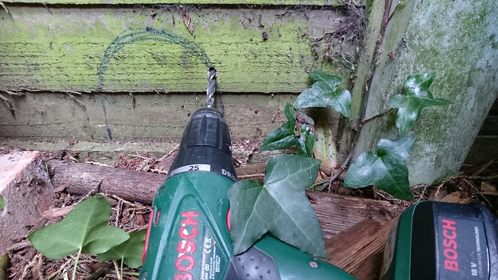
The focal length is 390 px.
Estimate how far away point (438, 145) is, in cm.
37.5
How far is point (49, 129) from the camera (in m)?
0.480
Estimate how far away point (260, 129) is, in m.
0.483
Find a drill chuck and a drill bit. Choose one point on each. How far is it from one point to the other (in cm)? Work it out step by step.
Drill chuck: pixel (205, 145), depth ≈ 35.6 cm
Drill bit: pixel (211, 86), depth ≈ 43.0 cm
Offset across the image ≈ 6.4 cm
Depth offset = 43.0 - 35.6 = 7.4 cm
Total distance = sqrt(offset across the image^2 + depth offset^2) = sqrt(6.4^2 + 7.4^2) = 9.8 cm
